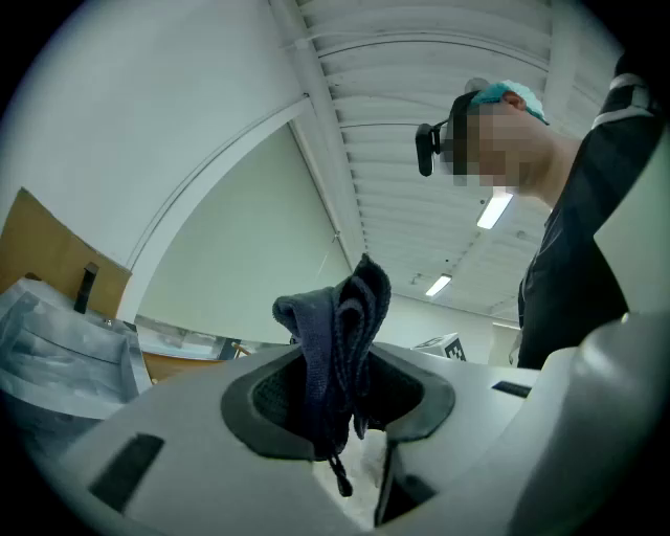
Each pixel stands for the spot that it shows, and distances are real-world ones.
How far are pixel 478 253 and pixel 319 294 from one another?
122.31 inches

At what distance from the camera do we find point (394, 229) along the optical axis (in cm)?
254.7

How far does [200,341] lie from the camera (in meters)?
1.035

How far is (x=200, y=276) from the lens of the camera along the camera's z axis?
0.856 m

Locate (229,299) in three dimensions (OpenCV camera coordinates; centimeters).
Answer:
(-81.6, 28.2, 108.7)

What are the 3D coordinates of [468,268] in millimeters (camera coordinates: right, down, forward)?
(2508, 86, 2441)

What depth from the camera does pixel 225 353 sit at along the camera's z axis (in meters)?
1.183

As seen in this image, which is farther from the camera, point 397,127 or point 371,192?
point 371,192

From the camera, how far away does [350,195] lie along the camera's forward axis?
2.146 metres

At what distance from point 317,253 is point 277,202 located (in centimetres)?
99.5

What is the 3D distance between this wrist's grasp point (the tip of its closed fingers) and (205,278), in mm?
1175

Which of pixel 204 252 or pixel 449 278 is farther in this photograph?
pixel 449 278

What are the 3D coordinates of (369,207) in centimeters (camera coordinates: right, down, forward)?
(54.0, -88.0, 236.3)

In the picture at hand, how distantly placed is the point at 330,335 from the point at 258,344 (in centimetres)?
212.0

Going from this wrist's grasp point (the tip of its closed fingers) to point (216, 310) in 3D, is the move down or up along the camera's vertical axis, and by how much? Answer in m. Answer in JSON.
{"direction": "down", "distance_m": 0.291}

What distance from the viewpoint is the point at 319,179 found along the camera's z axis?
1739 mm

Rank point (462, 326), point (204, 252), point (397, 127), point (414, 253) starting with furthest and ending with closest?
point (462, 326)
point (414, 253)
point (397, 127)
point (204, 252)

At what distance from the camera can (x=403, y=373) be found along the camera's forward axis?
2.59 inches

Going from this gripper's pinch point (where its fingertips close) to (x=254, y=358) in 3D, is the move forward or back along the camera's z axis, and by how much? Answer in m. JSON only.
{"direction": "back", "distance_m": 0.037}

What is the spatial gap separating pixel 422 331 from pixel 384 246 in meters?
2.502

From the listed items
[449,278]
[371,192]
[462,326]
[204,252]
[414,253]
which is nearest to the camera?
[204,252]

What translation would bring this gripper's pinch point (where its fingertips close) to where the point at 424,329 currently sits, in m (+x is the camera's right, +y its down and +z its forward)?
(2.324, 1.643, 3.494)

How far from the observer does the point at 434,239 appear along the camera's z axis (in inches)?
91.76

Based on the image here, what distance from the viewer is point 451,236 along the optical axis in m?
2.121

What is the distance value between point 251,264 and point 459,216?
2.550m

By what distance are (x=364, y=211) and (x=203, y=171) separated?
7.360 feet

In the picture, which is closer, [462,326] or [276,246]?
[276,246]
